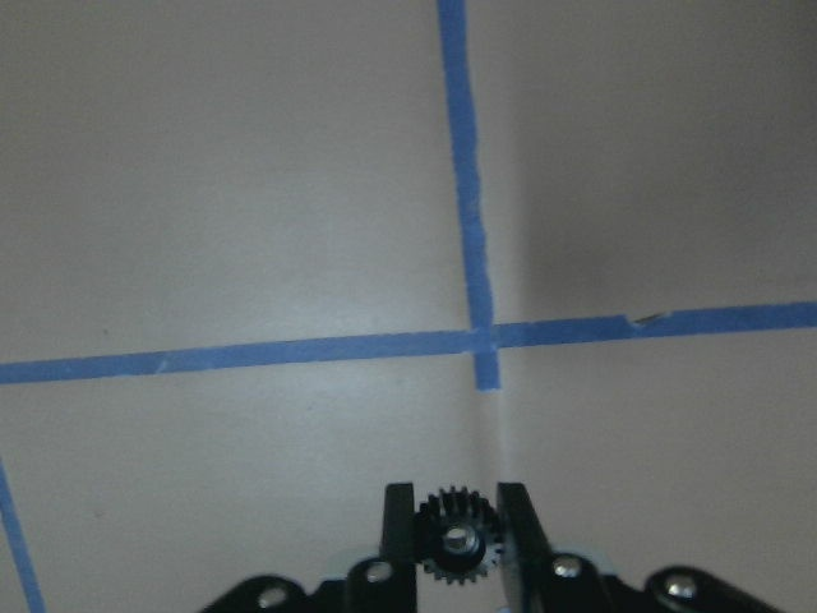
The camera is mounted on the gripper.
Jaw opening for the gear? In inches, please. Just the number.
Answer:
0.8
